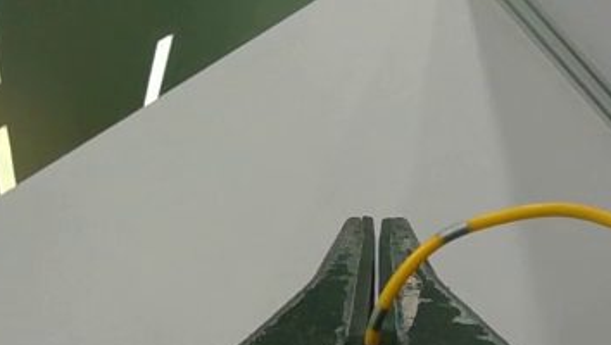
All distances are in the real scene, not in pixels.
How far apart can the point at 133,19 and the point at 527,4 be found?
201.6 cm

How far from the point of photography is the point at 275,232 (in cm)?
79.4

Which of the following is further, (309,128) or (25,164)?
(25,164)

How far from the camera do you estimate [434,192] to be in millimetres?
857

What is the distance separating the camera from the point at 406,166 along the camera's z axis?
0.858 m

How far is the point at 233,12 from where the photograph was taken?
3.196 meters

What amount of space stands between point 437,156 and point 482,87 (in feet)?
0.395

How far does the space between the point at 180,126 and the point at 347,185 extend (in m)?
0.191

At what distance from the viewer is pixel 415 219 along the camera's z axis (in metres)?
0.839

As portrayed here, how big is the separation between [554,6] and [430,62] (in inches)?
8.04

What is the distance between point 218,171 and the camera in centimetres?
79.9

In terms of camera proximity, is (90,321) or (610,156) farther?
(610,156)

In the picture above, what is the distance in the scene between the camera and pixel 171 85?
3.337m

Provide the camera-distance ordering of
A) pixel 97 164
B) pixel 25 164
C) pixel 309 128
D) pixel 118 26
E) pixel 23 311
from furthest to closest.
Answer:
pixel 25 164, pixel 118 26, pixel 309 128, pixel 97 164, pixel 23 311

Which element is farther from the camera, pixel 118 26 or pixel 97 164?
pixel 118 26

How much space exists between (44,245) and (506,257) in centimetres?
49.4

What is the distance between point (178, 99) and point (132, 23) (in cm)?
204.0

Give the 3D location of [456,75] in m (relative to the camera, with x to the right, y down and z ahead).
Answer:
(0.190, -0.122, 0.917)

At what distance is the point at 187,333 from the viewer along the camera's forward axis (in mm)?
741

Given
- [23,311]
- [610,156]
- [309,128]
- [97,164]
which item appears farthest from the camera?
[610,156]

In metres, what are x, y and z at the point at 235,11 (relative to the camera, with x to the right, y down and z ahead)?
(-0.288, -0.688, 3.194)

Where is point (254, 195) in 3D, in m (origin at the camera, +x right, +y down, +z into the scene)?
(-0.051, 0.024, 0.800)

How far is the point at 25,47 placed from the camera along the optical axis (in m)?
2.441
